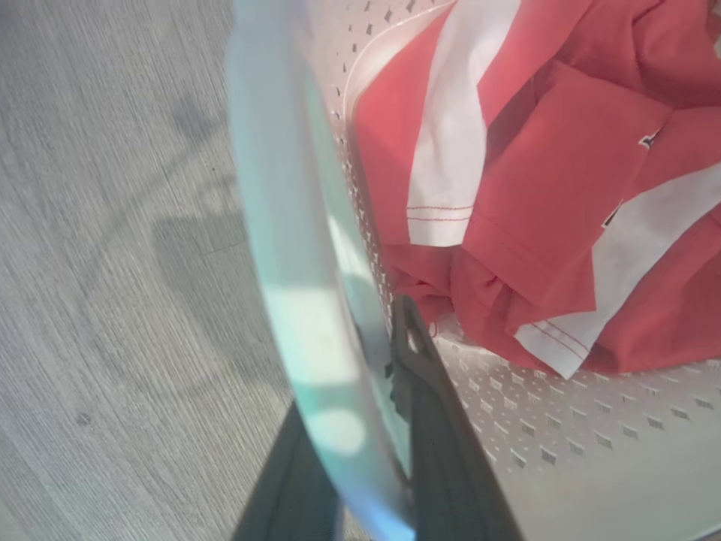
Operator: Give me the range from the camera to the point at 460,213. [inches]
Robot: 5.9 in
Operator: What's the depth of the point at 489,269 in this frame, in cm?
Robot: 15.3 cm
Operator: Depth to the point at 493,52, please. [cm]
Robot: 12.6 cm
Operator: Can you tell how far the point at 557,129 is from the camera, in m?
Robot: 0.131 m
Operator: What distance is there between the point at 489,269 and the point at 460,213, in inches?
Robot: 1.1 in
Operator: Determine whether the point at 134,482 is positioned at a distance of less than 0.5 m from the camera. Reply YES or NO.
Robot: YES
